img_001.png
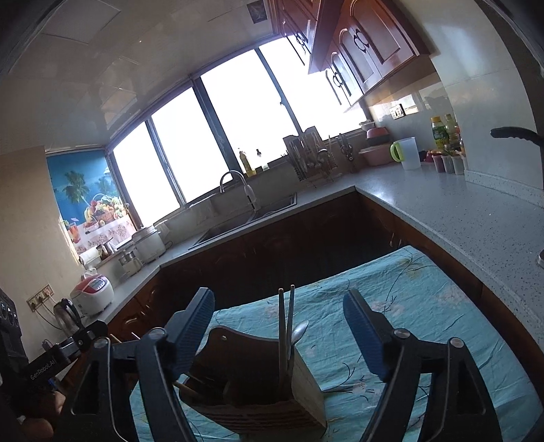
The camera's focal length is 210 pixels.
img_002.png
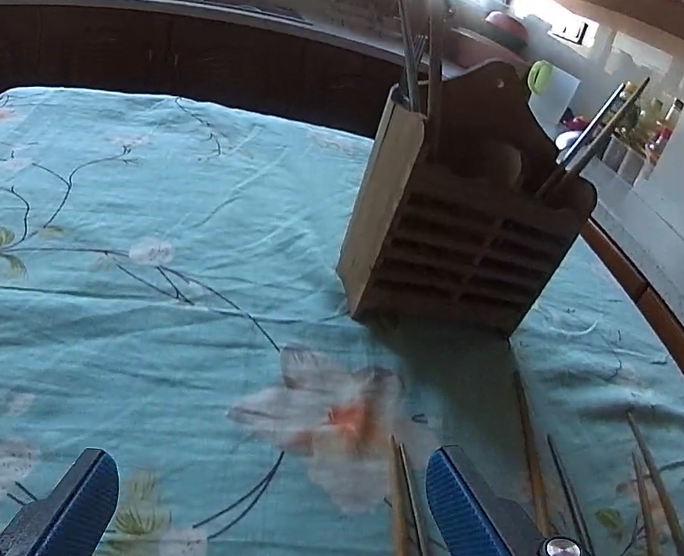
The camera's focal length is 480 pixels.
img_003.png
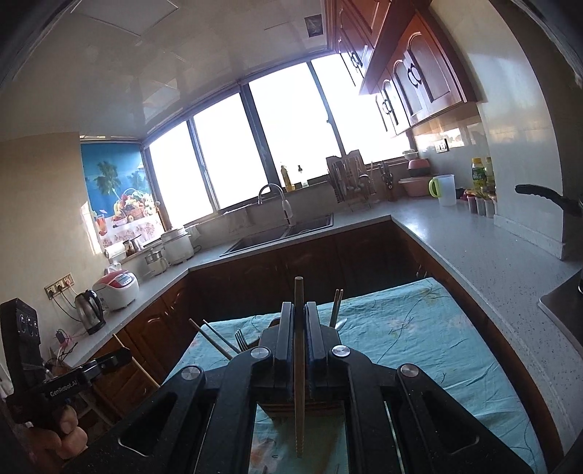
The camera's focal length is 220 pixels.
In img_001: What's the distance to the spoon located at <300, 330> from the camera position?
The camera is 0.19 m from the spoon located at <300, 330>.

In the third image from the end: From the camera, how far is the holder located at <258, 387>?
Somewhere near 0.18 m.

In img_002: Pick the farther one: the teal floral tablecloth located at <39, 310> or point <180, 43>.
Point <180, 43> is further.

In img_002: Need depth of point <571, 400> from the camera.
Roughly 0.33 m.

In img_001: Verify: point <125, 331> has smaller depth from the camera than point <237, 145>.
Yes.

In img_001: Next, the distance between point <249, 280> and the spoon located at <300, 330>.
The distance is about 1.18 m.

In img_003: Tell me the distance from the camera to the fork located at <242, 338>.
Looks like 0.33 m.

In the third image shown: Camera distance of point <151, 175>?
Around 2.05 m.

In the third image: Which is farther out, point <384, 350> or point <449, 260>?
Farther: point <449, 260>

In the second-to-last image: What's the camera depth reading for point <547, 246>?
Close to 0.31 m.

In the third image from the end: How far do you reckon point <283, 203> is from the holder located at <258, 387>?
Around 1.28 m.

